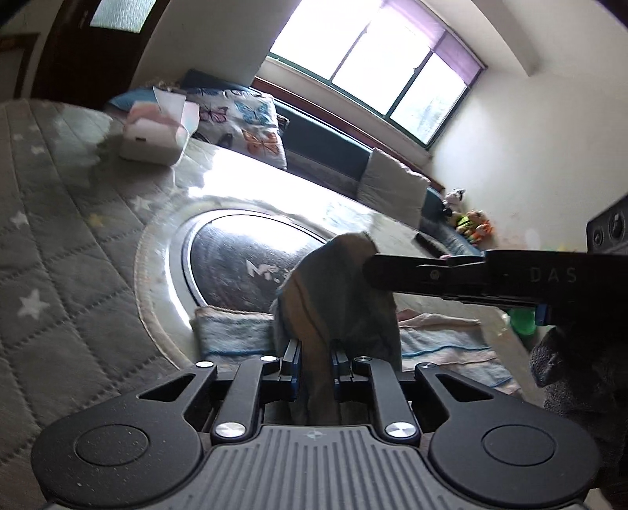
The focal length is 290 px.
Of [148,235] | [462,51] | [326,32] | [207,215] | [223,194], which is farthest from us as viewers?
[462,51]

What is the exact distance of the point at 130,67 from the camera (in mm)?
1213

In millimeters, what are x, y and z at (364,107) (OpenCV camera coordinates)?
(449, -1572, 2391)

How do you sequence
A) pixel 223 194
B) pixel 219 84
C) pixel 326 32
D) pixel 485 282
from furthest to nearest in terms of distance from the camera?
pixel 326 32
pixel 219 84
pixel 223 194
pixel 485 282

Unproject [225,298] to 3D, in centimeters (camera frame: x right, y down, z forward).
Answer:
(-7.4, 1.9, 23.1)

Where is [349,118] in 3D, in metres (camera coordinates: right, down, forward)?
(0.307, -1.442, 2.404)

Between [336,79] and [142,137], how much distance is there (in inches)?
103.00

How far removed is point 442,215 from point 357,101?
1.356 m

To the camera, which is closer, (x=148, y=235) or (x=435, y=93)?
(x=148, y=235)

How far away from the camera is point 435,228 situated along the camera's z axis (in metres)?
2.402

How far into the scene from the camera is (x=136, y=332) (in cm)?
15.8

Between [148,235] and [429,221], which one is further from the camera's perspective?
[429,221]

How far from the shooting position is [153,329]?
167 millimetres

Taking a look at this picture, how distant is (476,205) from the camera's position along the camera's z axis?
2.310 meters

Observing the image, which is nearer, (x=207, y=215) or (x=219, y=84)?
(x=207, y=215)

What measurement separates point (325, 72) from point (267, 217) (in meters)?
2.567

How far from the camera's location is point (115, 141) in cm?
31.6

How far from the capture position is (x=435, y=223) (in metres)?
2.399

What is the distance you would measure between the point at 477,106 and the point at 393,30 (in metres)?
1.193

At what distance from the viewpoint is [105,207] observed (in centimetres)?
21.9

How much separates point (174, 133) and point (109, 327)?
275 mm

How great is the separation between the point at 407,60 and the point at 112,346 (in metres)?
3.212

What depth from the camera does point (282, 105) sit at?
161.5 centimetres
